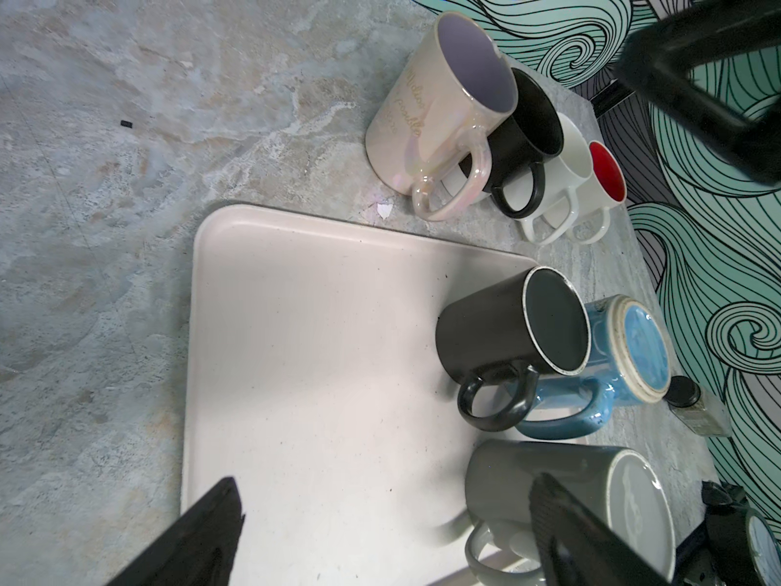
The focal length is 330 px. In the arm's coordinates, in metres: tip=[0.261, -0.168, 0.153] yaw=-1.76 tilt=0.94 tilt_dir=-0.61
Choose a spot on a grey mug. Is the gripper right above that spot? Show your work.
Grey mug: pixel (518, 477)
Where the gripper would land: (274, 455)
Gap right in the picture ~ 0.175 m
Gap up in the picture ~ -0.017 m
Picture right, in the arm's axes = (cos(yaw), sin(yaw)) = (cos(-1.76), sin(-1.76)) = (-0.188, -0.982)
Picture up, in the arm's axes = (-sin(yaw), cos(yaw)) = (0.982, -0.188)
Move = gap right * picture right + gap up * picture up = 0.175 * (-0.188, -0.982) + (-0.017) * (0.982, -0.188) = (-0.050, -0.169) m
New position = tip + move = (0.261, -0.168) + (-0.050, -0.169) = (0.211, -0.337) m
Length of the move = sqrt((-0.050)**2 + (-0.169)**2) = 0.176 m
Lined up (within 0.02 m)? 0.176 >= 0.02, so no
